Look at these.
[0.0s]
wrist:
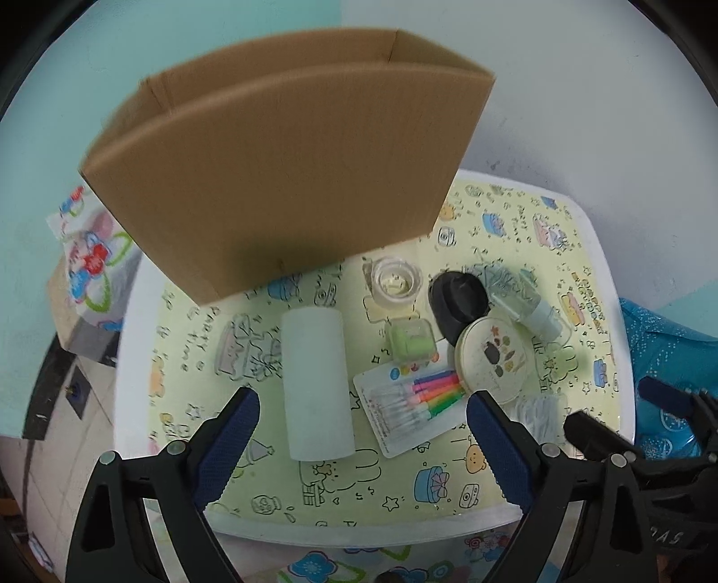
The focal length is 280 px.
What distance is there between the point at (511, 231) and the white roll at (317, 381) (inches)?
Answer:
10 inches
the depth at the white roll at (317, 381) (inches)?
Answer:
7 inches
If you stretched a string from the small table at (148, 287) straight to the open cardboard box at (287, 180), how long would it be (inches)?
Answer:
7 inches
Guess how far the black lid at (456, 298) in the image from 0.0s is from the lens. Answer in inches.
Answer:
8 inches
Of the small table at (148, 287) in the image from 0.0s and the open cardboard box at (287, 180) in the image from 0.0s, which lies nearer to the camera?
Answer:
the open cardboard box
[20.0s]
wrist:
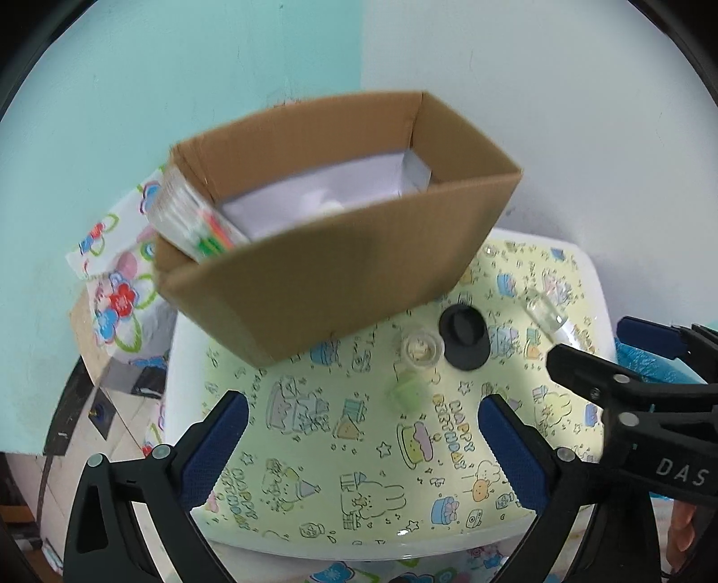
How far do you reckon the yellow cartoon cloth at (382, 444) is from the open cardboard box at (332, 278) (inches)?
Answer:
6 inches
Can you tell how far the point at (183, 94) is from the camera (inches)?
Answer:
12 inches
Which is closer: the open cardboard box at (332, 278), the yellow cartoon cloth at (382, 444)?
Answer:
the open cardboard box
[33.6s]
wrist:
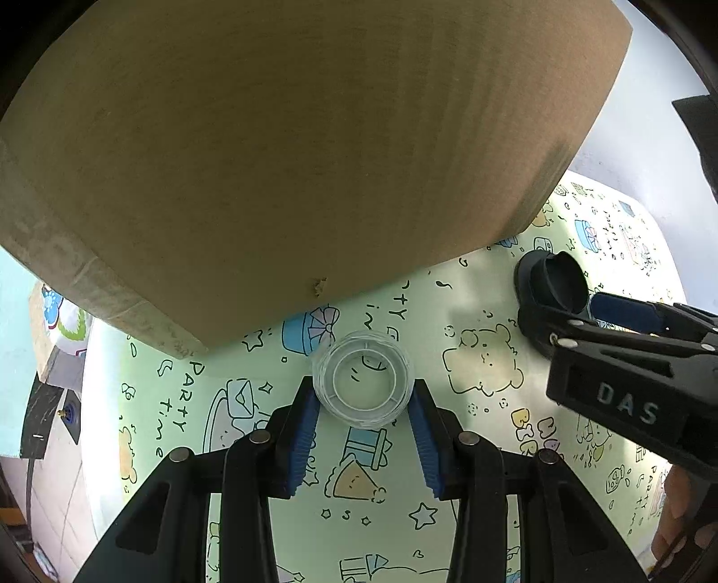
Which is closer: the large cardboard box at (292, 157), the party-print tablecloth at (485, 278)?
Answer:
the large cardboard box
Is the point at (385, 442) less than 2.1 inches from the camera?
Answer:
no
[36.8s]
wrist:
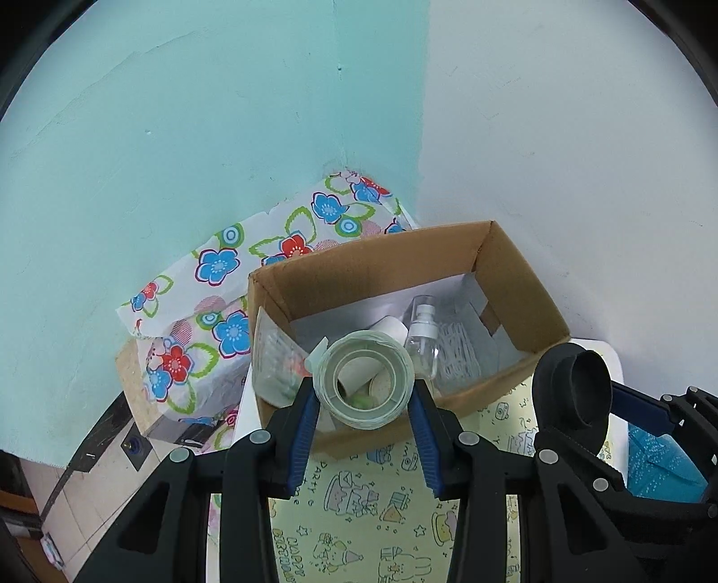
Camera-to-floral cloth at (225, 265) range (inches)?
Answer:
17 inches
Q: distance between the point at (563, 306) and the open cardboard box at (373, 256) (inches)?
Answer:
15 inches
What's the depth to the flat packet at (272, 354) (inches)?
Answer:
7 inches
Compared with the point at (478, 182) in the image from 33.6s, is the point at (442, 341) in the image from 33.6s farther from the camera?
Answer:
yes
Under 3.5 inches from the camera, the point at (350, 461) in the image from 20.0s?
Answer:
no
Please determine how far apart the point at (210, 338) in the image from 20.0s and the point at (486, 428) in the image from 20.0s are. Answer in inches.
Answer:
10 inches
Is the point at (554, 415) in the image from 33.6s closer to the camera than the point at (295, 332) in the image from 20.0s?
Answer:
yes
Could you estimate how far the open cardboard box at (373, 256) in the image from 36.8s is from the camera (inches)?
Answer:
10 inches
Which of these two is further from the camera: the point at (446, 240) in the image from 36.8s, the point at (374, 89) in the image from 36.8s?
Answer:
the point at (374, 89) in the image from 36.8s
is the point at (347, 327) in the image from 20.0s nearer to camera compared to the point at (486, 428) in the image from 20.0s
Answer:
no
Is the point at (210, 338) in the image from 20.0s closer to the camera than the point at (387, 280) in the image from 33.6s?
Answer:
no
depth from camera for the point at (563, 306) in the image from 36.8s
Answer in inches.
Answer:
15 inches
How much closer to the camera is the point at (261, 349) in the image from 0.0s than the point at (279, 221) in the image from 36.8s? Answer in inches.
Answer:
12 inches
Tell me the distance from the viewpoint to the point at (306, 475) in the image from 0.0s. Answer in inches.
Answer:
6 inches
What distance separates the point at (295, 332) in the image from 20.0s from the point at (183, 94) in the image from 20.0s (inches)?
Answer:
18 inches
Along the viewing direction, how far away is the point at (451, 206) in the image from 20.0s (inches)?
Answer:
6 inches
